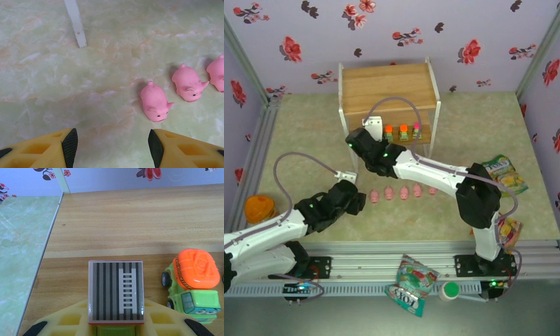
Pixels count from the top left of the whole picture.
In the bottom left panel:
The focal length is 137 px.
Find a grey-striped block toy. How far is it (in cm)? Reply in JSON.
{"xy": [115, 287], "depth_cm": 6.6}
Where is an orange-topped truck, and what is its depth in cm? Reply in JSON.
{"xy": [192, 285], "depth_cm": 8.9}
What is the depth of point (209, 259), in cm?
9.4
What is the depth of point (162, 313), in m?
0.07
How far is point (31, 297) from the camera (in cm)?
12.4
